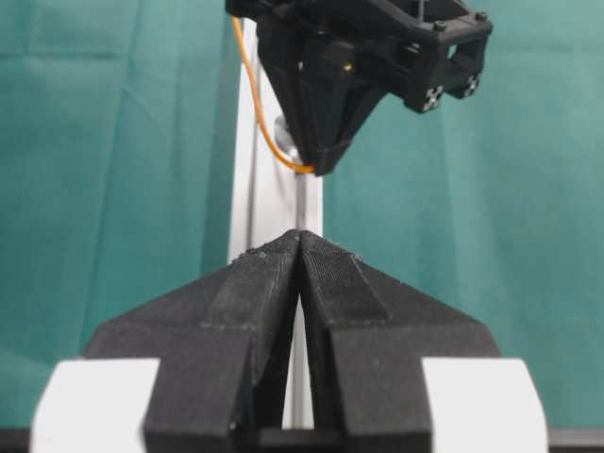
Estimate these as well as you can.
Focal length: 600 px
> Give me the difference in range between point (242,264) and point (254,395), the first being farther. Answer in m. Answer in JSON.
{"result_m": 0.021}
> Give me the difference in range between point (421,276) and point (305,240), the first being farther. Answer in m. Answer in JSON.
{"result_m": 0.289}
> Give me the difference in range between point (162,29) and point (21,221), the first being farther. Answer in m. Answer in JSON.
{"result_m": 0.084}
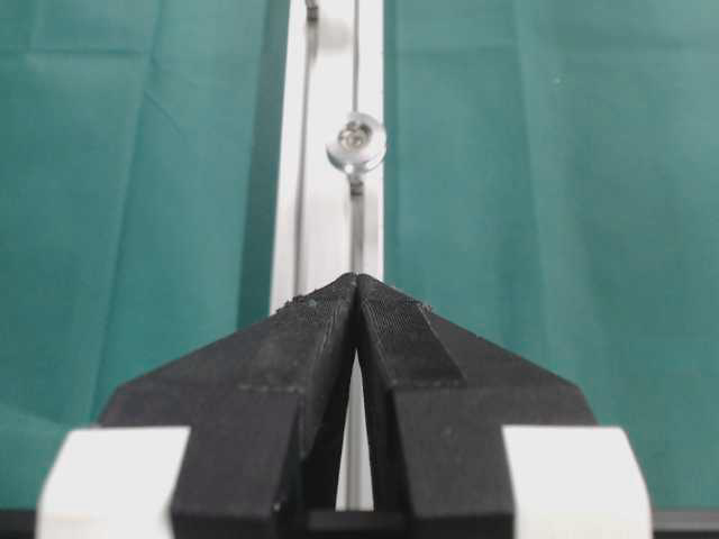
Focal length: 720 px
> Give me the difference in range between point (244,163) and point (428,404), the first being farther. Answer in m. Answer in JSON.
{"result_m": 0.374}
